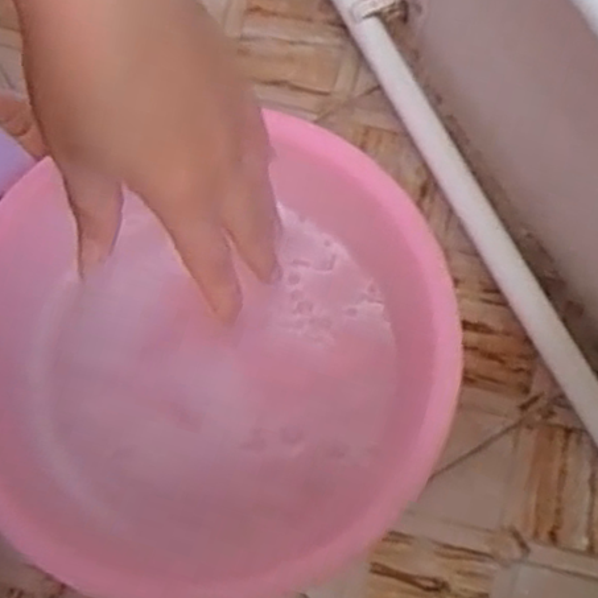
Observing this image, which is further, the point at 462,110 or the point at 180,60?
the point at 462,110

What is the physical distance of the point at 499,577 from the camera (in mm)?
646

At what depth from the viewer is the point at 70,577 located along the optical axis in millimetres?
546

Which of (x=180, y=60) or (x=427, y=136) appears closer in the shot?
(x=180, y=60)

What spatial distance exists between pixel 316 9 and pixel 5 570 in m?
0.517

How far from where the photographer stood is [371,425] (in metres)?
0.651

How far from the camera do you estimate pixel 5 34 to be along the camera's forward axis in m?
0.773

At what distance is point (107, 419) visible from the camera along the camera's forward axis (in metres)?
0.654

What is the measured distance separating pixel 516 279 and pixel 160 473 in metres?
0.298

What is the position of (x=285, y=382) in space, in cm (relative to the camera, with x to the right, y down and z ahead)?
(-1.0, 6.3, 66.9)

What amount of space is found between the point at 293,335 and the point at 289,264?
0.056 metres

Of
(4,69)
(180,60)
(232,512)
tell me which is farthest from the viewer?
(4,69)

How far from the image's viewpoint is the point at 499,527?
658 millimetres

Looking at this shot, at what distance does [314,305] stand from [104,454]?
0.190 m

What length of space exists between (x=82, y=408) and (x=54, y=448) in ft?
0.114

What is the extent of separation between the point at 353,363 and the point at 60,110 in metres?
0.405

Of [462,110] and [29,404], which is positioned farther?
[462,110]

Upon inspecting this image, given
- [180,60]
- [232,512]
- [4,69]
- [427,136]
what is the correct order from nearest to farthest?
[180,60], [232,512], [427,136], [4,69]

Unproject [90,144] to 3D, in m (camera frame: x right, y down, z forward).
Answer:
(-0.071, -0.053, 0.305)

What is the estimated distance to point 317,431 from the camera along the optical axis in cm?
65.4

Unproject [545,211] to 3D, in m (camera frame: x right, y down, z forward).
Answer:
(0.191, -0.067, 0.677)

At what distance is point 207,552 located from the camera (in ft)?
1.986

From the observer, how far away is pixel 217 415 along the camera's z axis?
2.167 ft
